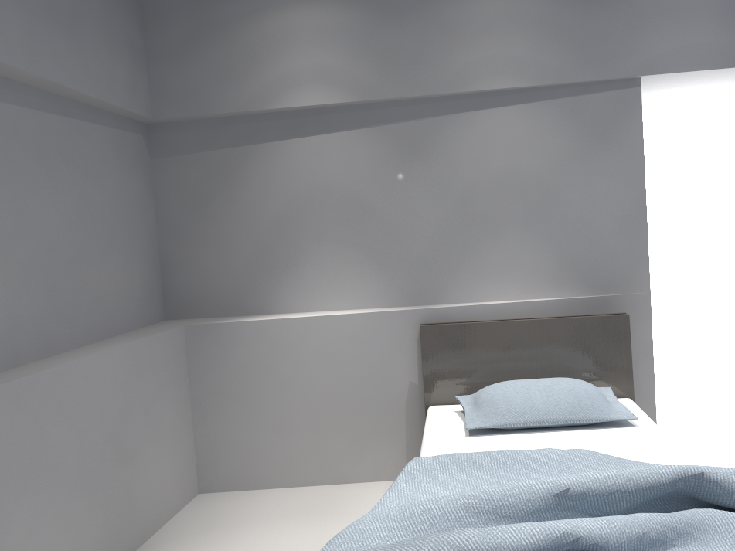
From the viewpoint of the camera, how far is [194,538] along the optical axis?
309 centimetres

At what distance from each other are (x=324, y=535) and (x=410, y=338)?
1067 millimetres

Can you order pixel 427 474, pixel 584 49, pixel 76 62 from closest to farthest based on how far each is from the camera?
pixel 427 474
pixel 76 62
pixel 584 49

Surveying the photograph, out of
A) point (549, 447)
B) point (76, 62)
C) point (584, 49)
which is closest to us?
point (549, 447)

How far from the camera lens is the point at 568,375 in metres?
3.38

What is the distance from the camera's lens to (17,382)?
234 cm

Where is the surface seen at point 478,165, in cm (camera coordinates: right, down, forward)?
(58, -58, 360)

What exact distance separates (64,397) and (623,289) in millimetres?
2674

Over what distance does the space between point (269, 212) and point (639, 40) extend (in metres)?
2.11

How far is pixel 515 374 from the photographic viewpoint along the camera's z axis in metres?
3.42

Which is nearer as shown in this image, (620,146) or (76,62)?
(76,62)

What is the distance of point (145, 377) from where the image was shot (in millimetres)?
3175

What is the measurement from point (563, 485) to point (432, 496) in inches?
18.1

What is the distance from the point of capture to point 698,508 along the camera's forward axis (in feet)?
6.35

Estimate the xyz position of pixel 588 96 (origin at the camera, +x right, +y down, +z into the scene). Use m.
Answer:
(1.13, -0.92, 3.50)

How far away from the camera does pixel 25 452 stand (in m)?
2.36

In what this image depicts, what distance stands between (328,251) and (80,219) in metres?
1.26

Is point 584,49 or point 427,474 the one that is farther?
point 584,49

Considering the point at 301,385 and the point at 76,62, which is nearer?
the point at 76,62

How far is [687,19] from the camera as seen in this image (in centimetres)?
339

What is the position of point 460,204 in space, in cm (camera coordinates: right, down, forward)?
(49, -38, 363)

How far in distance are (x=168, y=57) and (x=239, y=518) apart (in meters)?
2.40

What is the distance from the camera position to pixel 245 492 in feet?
11.8
